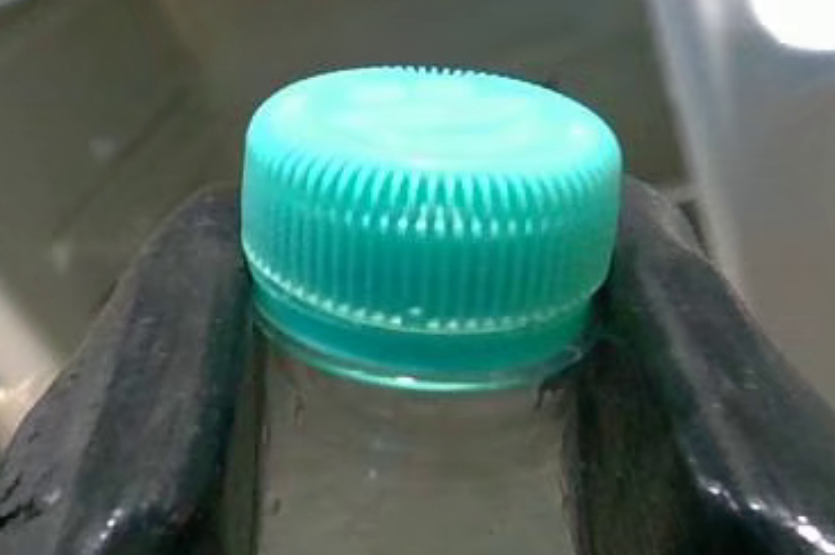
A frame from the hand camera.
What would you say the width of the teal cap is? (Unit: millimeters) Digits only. 30
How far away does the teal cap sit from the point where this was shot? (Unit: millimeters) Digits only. 64
